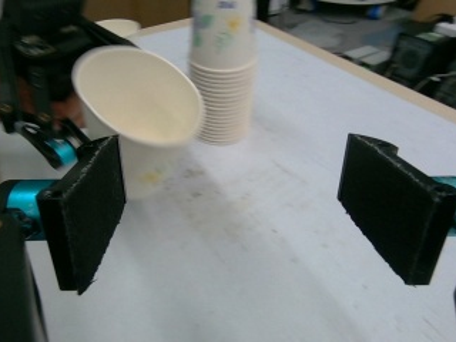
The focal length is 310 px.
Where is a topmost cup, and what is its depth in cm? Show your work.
Pixel: (224, 39)
Edges: (193, 34), (254, 34)
Span in pixels = 254 - 193 = 61 px
Physical span ≈ 5.9 cm
Distance from the camera = focal length · physical span / span in pixels = 310 · 5.9 / 61 = 30.0 cm
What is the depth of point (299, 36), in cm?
236.0
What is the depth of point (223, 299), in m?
0.234
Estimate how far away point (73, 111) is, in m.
0.232
